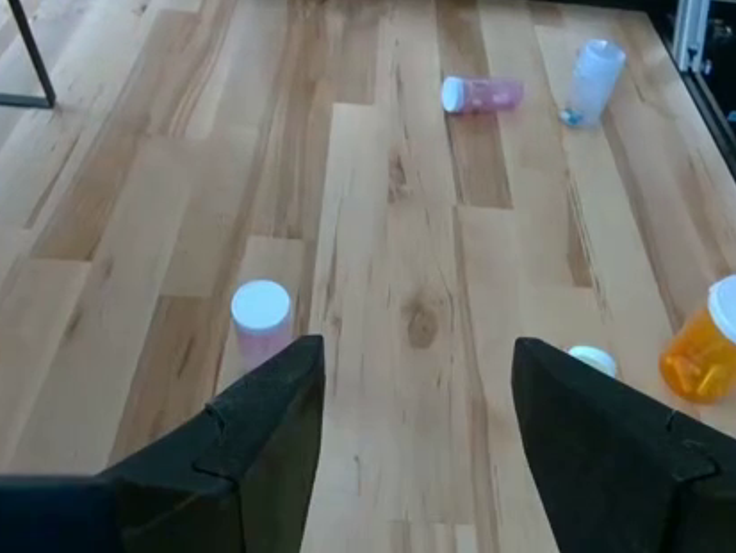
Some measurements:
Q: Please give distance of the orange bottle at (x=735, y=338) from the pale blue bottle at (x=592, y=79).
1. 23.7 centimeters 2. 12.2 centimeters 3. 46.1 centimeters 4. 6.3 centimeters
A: 1.
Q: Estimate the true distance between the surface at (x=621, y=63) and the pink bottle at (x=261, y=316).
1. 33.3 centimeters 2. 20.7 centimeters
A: 1.
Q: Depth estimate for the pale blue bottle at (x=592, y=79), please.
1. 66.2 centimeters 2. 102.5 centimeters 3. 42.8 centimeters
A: 3.
